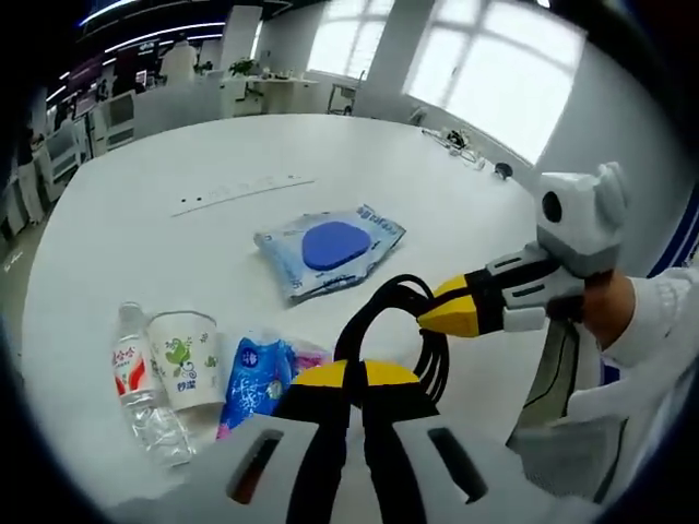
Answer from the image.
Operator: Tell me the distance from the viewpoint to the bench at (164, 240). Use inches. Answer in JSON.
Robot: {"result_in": 10.3}
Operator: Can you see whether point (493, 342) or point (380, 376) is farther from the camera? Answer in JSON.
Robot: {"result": "point (493, 342)"}
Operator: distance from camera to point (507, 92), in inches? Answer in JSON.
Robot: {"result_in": 54.5}
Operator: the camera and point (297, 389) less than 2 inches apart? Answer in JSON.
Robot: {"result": false}
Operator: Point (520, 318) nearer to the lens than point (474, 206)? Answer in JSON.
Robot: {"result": true}
